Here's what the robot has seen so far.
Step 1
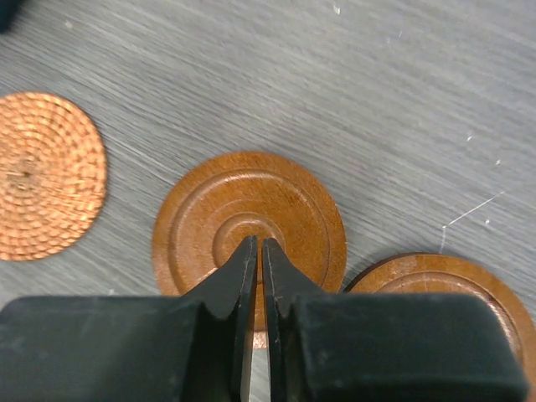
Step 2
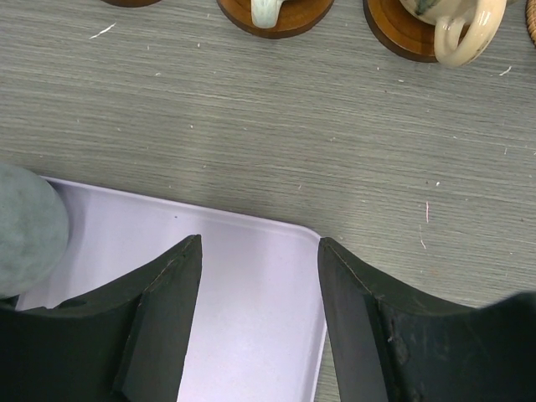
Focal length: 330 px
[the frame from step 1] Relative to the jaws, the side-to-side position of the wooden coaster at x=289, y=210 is 16 mm to the right.
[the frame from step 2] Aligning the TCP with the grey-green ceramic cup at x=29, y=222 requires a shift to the left.
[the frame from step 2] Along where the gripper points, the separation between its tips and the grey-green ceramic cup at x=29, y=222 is 32 mm.
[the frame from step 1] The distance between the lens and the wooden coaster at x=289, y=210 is 183 mm.
